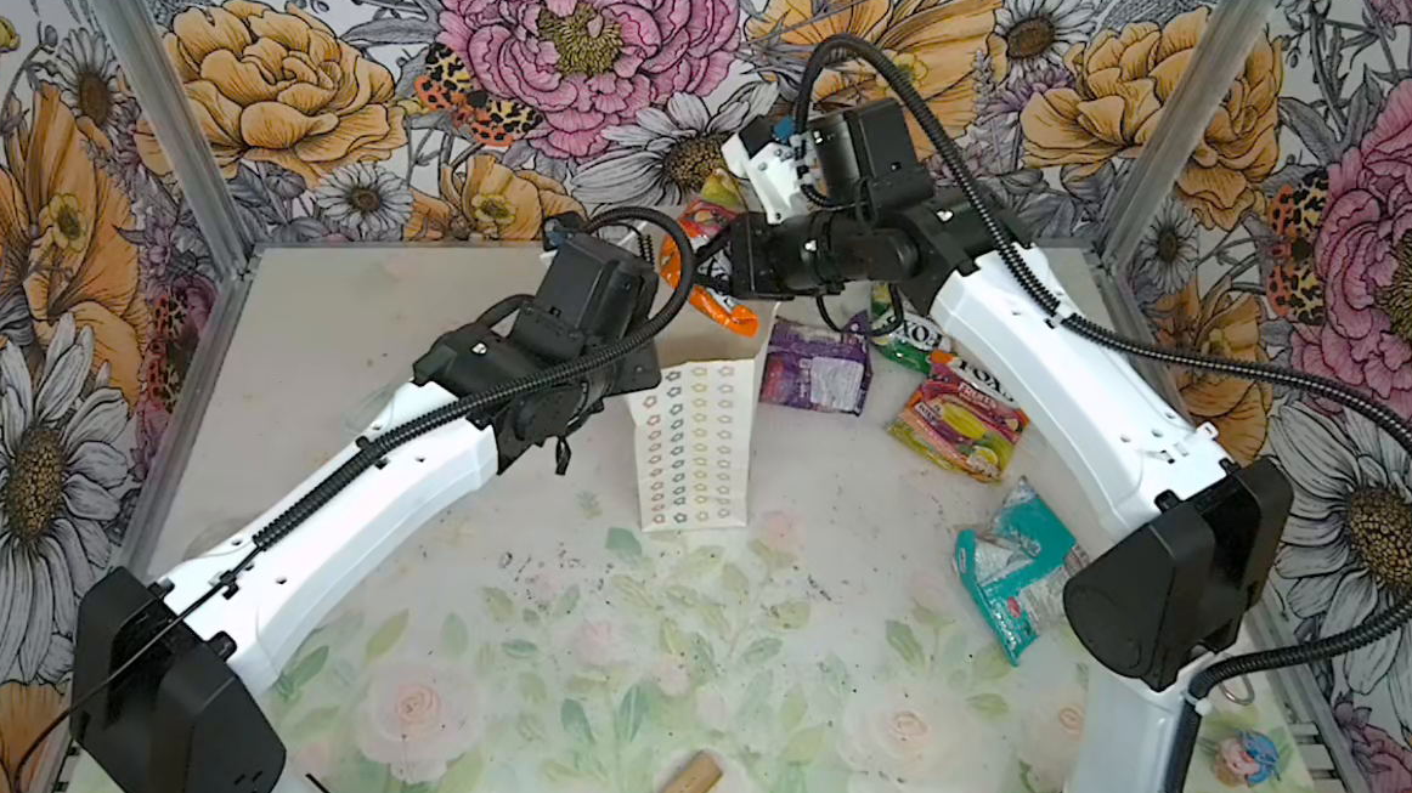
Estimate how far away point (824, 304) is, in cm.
71.9
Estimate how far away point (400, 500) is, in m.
0.496
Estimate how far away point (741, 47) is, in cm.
105.0
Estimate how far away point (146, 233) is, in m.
1.065
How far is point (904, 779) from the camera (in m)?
0.817
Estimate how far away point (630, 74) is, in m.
1.074
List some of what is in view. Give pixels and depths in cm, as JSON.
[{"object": "wooden mallet", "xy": [687, 789], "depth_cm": 79.3}]
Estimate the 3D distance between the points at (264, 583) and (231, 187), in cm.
88.6
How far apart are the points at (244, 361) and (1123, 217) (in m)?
1.144
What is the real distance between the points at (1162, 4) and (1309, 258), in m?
0.315
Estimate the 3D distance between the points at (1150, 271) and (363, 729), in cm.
108.3
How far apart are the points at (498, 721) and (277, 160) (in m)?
0.739
